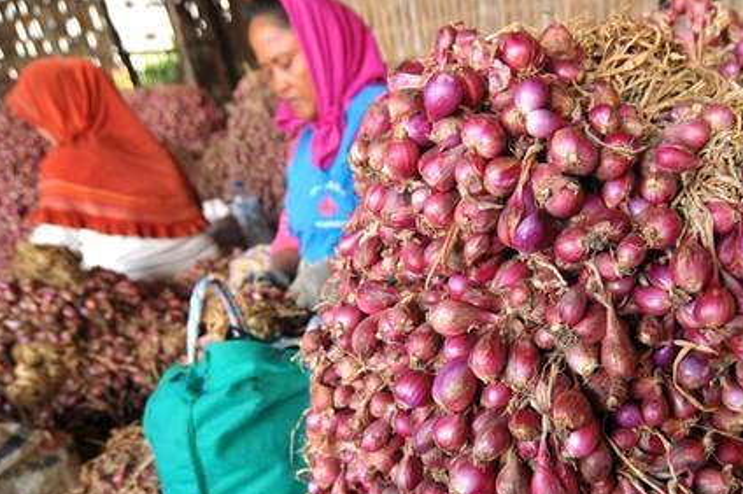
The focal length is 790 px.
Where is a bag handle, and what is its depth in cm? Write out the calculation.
Position in the image: (200, 305)
Edges: (188, 361), (223, 282)
Span in the image = sqrt((223 - 188)^2 + (361 - 282)^2) = 86 px
Actual span ≈ 14.5 cm
Distance = focal length * actual span / span in the image = 790 * 14.5 / 86 = 133.2 cm
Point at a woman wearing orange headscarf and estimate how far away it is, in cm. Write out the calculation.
Position in the image: (106, 176)
Edges: (32, 63), (172, 275)
Span in the image = sqrt((172 - 32)^2 + (275 - 63)^2) = 254 px
Actual span ≈ 70.0 cm
Distance = focal length * actual span / span in the image = 790 * 70.0 / 254 = 217.7 cm
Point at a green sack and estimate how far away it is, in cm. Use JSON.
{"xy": [232, 472], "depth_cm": 132.8}
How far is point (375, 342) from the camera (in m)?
0.978
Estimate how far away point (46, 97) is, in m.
2.171
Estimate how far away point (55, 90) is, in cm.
218.4
